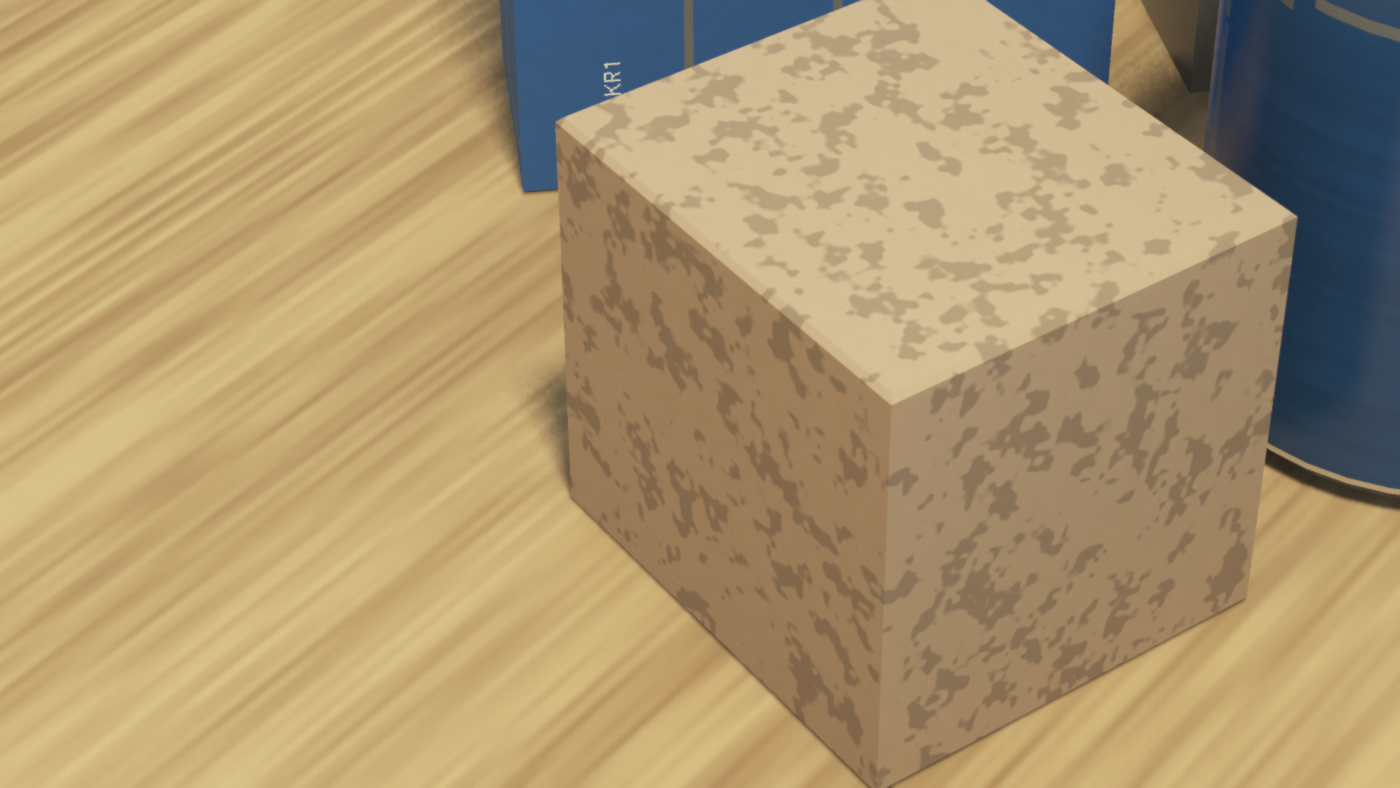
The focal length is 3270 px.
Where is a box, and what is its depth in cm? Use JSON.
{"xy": [917, 366], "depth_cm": 36.4}
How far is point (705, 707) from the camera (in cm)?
41.1
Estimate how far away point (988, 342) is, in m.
0.367
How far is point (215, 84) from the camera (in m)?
0.521
